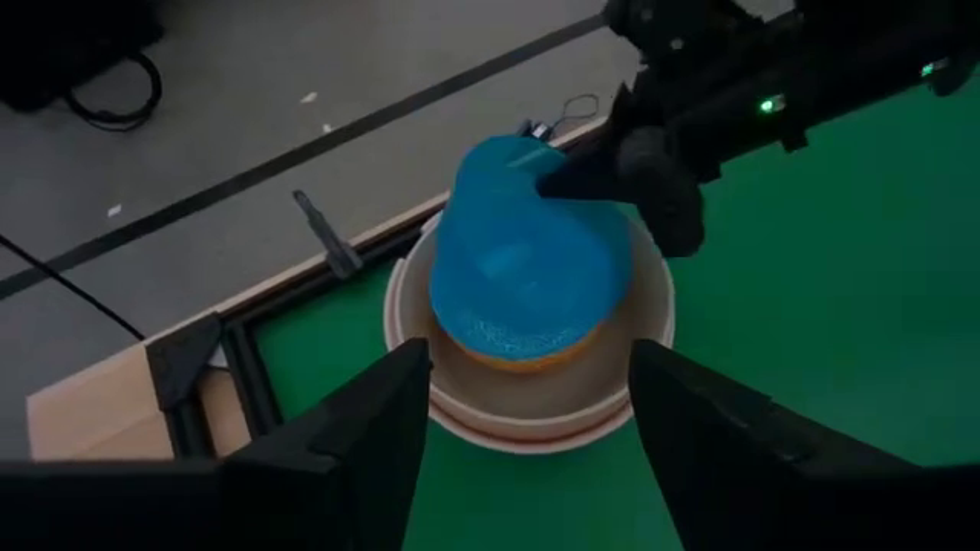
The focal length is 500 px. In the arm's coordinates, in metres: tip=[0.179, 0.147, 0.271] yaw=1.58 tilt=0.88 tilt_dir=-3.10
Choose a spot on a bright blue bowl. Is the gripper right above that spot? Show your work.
Bright blue bowl: at (527, 244)
Spot straight below the gripper: (523, 505)
Error right in the picture: about 0.004 m
Error up in the picture: about 0.128 m
Picture right, in the arm's axes = (cos(yaw), sin(yaw)) = (cos(1.58), sin(1.58)) = (-0.009, 1.000)
Picture up, in the arm's axes = (-sin(yaw), cos(yaw)) = (-1.000, -0.009)
Move = error right * picture right + error up * picture up = 0.004 * (-0.009, 1.000) + 0.128 * (-1.000, -0.009) = (-0.128, 0.003) m
Goal = tip + move = (0.179, 0.147) + (-0.128, 0.003) = (0.051, 0.150) m
Distance to move = sqrt((-0.128)^2 + 0.003^2) = 0.128 m
Lined up (within 0.02 m)? 0.128 >= 0.02, so no
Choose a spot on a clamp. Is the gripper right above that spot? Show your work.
Clamp: at (320, 230)
Spot straight below the gripper: (523, 505)
Error right in the picture: about -0.168 m
Error up in the picture: about 0.213 m
Picture right, in the arm's axes = (cos(yaw), sin(yaw)) = (cos(1.58), sin(1.58)) = (-0.009, 1.000)
Picture up, in the arm's axes = (-sin(yaw), cos(yaw)) = (-1.000, -0.009)
Move = error right * picture right + error up * picture up = -0.168 * (-0.009, 1.000) + 0.213 * (-1.000, -0.009) = (-0.211, -0.170) m
Goal = tip + move = (0.179, 0.147) + (-0.211, -0.170) = (-0.032, -0.023) m
Distance to move = sqrt((-0.211)^2 + (-0.170)^2) = 0.271 m
Lined up (within 0.02 m)? 0.271 >= 0.02, so no
